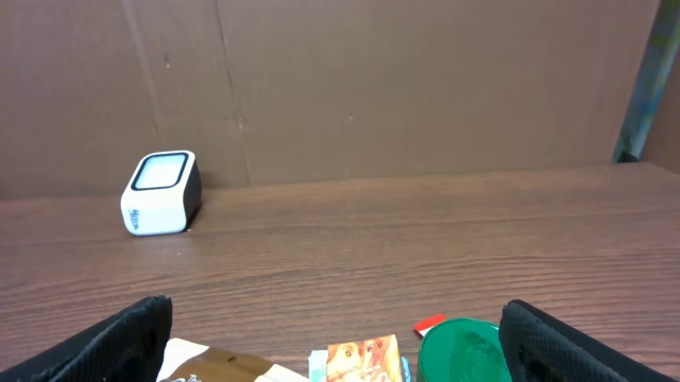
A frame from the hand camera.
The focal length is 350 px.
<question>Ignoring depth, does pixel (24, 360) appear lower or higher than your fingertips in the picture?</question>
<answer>lower</answer>
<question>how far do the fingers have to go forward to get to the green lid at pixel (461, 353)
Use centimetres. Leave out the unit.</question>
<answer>6.8</answer>
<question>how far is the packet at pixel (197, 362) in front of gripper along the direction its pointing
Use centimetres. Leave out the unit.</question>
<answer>12.8</answer>
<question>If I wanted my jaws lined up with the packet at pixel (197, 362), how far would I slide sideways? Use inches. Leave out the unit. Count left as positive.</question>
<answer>+4.6</answer>
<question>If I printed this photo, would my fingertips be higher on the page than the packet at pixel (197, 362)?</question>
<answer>yes</answer>
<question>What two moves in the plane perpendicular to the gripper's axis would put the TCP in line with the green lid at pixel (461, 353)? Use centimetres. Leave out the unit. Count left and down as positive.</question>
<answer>[-7.1, +9.5]</answer>
